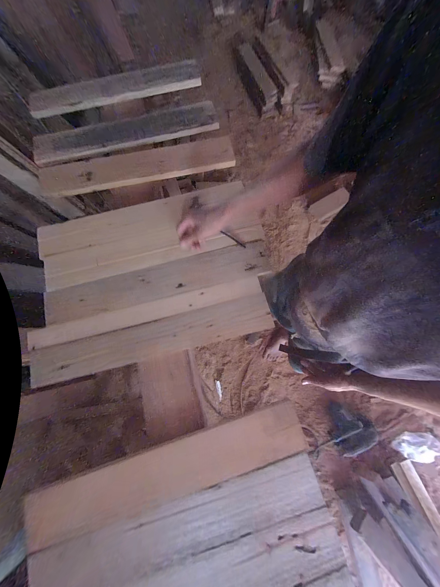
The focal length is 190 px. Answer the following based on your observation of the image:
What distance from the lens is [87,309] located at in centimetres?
52.3

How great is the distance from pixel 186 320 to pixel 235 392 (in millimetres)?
848

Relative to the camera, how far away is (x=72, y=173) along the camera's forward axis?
61.3 cm

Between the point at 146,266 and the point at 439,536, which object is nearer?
the point at 146,266

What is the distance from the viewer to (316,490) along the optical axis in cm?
42.6

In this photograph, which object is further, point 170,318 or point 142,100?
point 142,100

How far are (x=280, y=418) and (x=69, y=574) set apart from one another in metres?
0.514

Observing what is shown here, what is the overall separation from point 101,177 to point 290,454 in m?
0.944

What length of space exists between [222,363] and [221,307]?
76.0 cm

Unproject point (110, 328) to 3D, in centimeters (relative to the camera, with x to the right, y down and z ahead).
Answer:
(-29.2, 9.2, 51.1)

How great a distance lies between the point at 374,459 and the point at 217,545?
990 millimetres

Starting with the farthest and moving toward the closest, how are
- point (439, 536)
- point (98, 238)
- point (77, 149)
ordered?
1. point (439, 536)
2. point (77, 149)
3. point (98, 238)

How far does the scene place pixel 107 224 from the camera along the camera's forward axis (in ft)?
1.930

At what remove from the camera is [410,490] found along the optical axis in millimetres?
904

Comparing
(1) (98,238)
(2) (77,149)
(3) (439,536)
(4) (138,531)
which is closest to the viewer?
(4) (138,531)

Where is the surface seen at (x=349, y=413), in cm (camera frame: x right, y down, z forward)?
(70.3, 65.1, 104.6)

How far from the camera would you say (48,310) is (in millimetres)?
517

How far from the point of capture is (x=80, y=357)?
1.606 feet

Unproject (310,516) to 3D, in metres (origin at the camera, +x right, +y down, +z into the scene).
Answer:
(0.194, 0.481, 0.416)

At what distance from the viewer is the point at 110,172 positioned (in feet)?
2.048

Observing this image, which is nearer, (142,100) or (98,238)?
(98,238)

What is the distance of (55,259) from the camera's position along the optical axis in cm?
55.2

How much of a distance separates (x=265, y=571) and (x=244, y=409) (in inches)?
29.49
